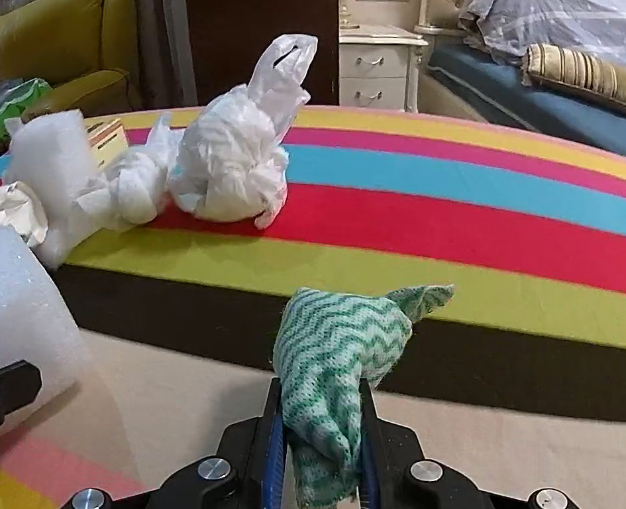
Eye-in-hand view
**Question:** What's the distance to the green zigzag rag near (341, 359) from the camera position?
**Answer:** Depth: 10.0 cm.

**Question:** From the camera's point of view, is point (394, 262) or point (205, 342) farther away?
**Answer:** Point (394, 262), I'd say.

**Question:** Under 9.2 cm from the camera, point (383, 492)? Return a boolean.
**Answer:** true

